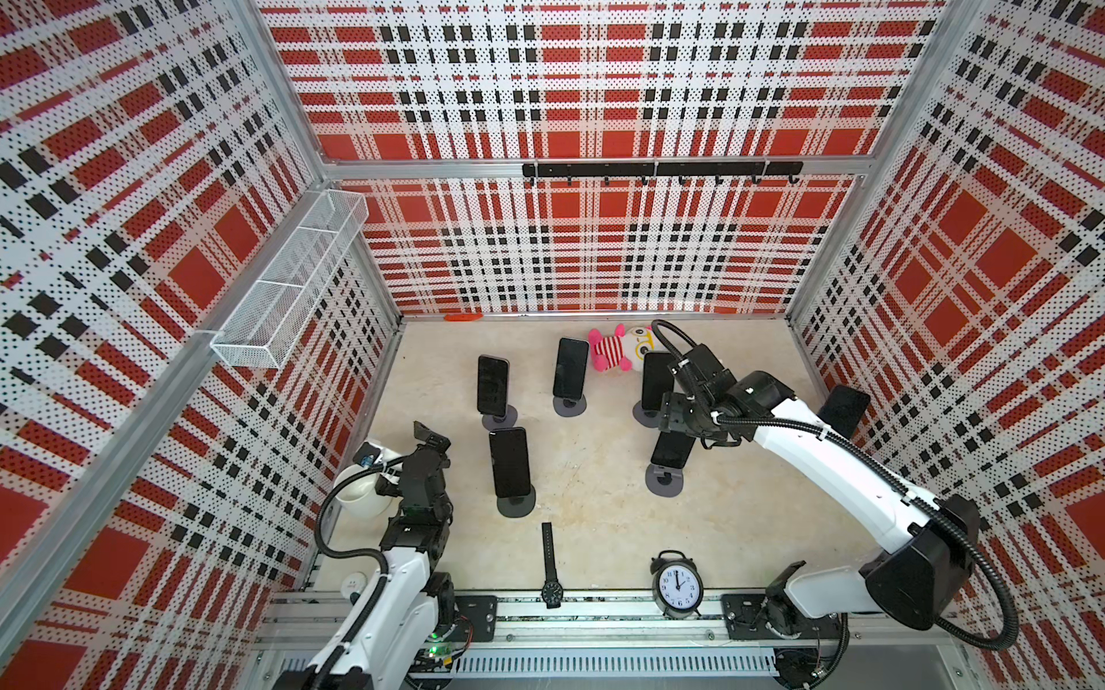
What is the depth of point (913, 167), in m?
0.835
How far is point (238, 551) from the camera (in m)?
0.702
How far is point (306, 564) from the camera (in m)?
0.854
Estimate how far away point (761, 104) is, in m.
0.831
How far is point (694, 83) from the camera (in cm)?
80.4
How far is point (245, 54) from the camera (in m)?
0.727
